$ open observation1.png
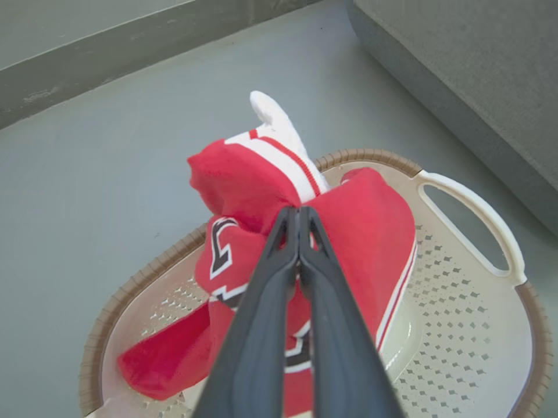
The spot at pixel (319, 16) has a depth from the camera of 502 mm.
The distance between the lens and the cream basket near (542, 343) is 187 mm.
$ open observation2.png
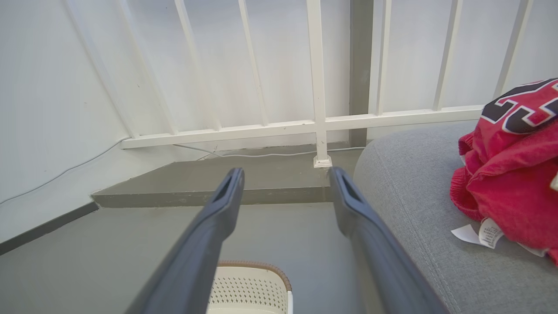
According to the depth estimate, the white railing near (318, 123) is 758 mm from the camera.
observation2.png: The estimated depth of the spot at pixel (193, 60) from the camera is 693 mm.
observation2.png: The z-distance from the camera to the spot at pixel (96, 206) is 925 mm.
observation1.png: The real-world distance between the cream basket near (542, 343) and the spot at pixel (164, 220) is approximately 366 mm.
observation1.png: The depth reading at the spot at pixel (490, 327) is 226 mm.
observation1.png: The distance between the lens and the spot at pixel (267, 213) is 102 mm.
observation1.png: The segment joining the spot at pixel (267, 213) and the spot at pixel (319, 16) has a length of 540 mm.
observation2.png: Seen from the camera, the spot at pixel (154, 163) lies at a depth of 1013 mm.
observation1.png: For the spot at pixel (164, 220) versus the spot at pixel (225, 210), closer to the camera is the spot at pixel (225, 210).
